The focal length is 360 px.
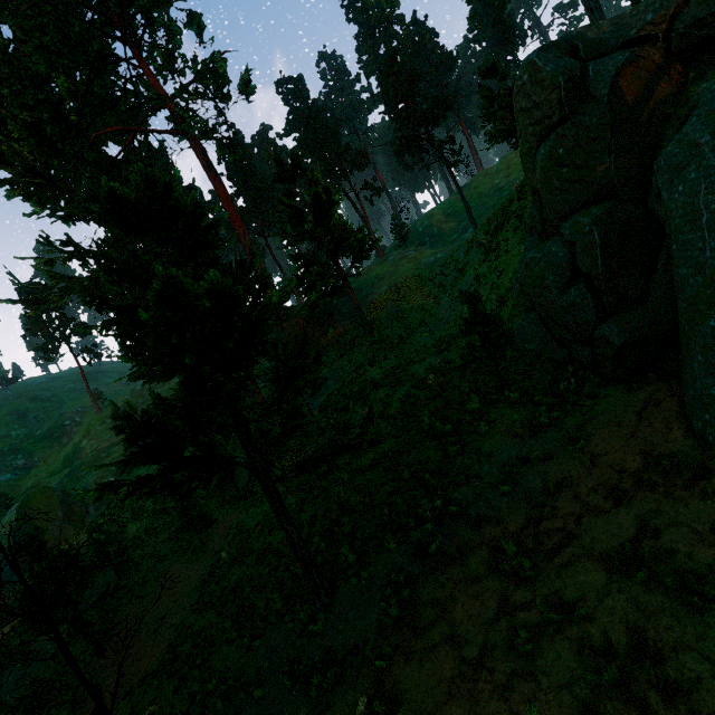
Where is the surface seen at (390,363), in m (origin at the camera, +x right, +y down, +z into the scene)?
(2.08, 0.39, 22.55)

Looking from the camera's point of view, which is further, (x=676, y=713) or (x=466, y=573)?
(x=466, y=573)

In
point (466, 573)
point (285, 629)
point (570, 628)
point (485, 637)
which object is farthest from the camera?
point (285, 629)

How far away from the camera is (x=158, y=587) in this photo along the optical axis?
18.2m

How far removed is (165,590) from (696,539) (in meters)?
20.8

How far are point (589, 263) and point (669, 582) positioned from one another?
30.5 feet

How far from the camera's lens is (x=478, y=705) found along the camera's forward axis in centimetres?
571

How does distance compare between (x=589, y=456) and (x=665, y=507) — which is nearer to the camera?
(x=665, y=507)

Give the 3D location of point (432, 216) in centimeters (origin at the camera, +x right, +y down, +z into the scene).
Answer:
(1303, -2441, 6175)

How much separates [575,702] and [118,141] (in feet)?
191

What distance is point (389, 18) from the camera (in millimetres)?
63781

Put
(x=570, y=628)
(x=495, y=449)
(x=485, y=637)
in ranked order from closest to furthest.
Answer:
1. (x=570, y=628)
2. (x=485, y=637)
3. (x=495, y=449)

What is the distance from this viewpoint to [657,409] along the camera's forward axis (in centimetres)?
920

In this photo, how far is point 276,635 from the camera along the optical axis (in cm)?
920

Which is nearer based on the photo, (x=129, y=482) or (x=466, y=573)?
(x=129, y=482)

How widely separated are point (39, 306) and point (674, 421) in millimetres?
50716

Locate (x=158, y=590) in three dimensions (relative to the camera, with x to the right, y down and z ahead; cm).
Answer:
(-1001, 1170, 1795)

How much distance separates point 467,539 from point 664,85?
1591cm

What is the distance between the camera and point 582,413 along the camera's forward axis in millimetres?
10320

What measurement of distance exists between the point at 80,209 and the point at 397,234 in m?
50.1

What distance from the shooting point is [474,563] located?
26.0 ft

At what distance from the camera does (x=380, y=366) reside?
897 inches

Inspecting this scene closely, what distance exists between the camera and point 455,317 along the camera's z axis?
24.4 metres
